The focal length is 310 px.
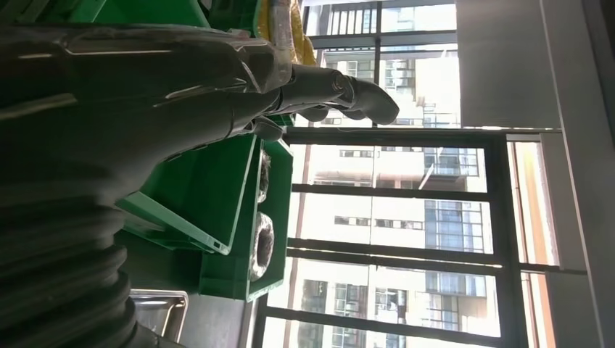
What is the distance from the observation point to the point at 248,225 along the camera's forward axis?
0.56 m

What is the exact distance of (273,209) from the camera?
30.35 inches
